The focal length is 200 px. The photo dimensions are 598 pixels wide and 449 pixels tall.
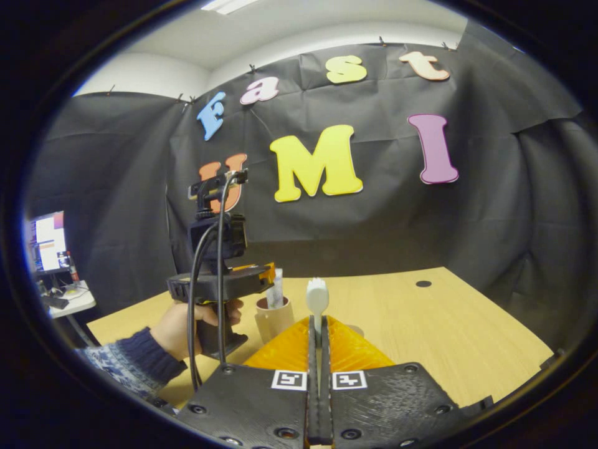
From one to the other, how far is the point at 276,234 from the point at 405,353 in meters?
0.679

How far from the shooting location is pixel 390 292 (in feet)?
1.772

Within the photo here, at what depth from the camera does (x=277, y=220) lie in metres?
0.829

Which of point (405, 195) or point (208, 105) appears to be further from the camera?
point (208, 105)

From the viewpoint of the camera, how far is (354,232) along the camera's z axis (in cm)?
71.7

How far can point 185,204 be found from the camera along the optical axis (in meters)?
1.027

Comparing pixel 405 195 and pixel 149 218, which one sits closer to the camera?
pixel 405 195

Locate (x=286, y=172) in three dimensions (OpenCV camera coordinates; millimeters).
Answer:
(-57, -247, 813)

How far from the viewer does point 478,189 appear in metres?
0.494

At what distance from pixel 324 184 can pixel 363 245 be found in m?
0.302

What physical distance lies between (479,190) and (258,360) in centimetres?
81.7

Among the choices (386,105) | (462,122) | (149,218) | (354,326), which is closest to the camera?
(354,326)

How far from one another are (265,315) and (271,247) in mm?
520

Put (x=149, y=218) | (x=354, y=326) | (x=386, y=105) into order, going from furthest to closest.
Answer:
(x=149, y=218) > (x=386, y=105) > (x=354, y=326)

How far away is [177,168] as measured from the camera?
106.2 centimetres

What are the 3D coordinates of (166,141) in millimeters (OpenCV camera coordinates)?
(-954, -662, 1068)

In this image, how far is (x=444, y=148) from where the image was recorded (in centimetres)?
52.2

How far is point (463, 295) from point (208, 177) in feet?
4.087

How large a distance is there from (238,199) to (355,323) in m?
0.757

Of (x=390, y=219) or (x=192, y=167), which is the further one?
(x=192, y=167)

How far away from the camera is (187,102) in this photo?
45.95 inches

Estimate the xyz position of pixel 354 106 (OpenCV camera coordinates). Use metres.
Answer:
(0.216, -0.567, 0.682)

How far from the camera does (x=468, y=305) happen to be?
33.4cm
